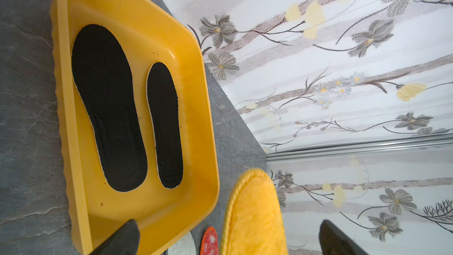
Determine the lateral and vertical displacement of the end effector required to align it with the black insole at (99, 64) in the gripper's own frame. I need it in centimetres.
19.1 to the left and 5.4 up
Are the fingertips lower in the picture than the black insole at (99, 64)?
yes
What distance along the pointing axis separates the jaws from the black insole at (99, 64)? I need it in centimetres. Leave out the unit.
20.7
